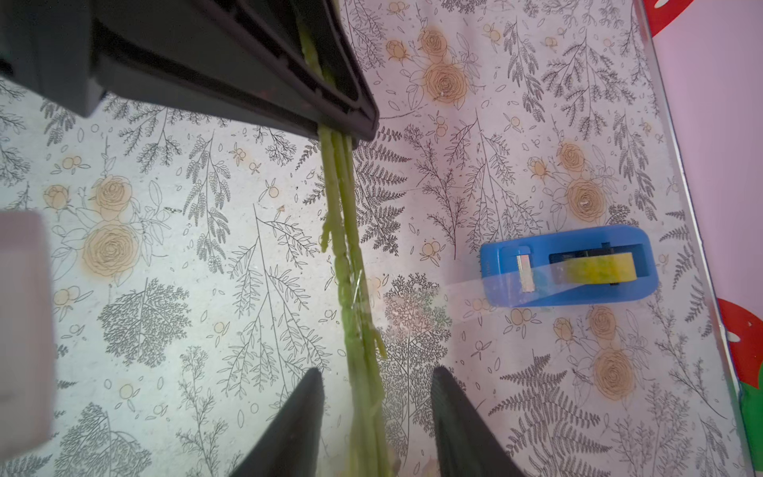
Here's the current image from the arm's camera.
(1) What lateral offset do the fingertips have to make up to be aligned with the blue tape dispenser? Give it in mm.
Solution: Right: 152mm
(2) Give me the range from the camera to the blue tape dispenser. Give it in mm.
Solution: 193mm
